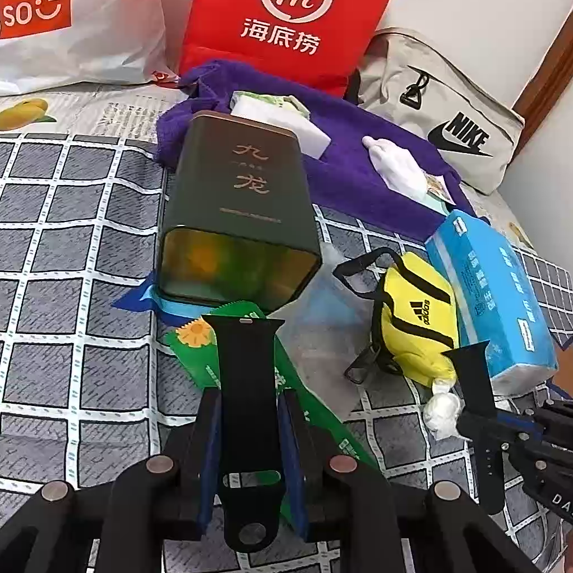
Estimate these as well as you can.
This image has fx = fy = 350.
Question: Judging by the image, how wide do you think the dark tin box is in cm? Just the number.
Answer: 7.7

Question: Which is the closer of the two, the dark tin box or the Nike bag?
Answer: dark tin box

